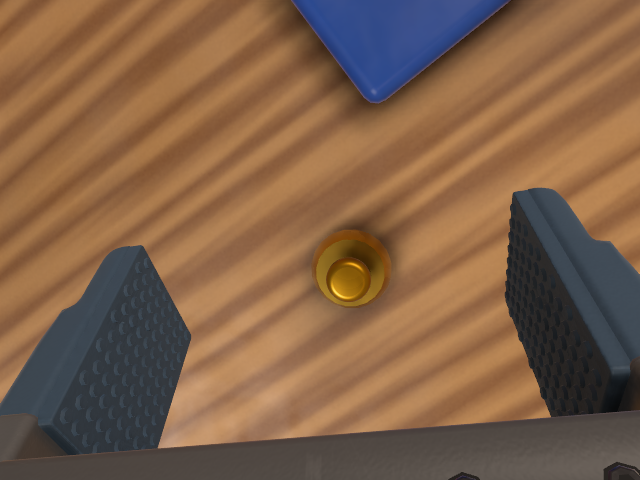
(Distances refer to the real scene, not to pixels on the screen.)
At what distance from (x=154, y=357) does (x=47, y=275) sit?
0.21 metres

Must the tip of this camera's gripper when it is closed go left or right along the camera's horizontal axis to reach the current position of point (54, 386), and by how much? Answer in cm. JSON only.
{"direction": "left", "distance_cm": 5.4}

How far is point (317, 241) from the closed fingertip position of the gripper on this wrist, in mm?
135

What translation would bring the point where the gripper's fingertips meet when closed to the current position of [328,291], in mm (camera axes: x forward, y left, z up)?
(120, -2, -18)

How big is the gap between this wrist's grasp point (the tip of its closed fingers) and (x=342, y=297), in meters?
0.10

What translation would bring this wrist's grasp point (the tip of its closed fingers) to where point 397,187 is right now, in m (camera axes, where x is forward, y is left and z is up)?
(0.126, -0.039, 0.038)

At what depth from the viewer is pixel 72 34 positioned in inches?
10.44

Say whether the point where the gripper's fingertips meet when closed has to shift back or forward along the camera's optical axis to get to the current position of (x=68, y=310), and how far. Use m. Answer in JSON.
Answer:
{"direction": "back", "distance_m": 0.022}

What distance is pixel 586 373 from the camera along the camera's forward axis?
82 mm

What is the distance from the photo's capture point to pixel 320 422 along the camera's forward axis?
11.07 inches

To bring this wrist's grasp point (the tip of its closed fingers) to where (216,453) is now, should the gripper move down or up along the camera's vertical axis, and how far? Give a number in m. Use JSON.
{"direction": "down", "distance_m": 0.021}

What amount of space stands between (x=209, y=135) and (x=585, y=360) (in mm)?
226

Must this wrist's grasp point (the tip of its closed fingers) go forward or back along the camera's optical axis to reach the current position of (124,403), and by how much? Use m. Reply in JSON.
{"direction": "back", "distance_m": 0.024}

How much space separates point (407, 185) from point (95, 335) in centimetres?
18.8

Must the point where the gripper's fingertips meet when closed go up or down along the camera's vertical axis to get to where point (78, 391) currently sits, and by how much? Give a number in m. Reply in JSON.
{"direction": "down", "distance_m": 0.021}

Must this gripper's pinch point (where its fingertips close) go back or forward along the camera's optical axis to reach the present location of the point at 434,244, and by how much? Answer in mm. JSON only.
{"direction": "forward", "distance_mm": 128}

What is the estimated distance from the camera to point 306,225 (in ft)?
0.87

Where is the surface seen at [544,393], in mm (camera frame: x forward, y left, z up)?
(108, -51, -35)

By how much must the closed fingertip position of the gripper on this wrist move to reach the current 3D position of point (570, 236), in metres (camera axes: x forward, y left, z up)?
(-0.035, -0.048, 0.010)

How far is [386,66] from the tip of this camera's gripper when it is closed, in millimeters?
140
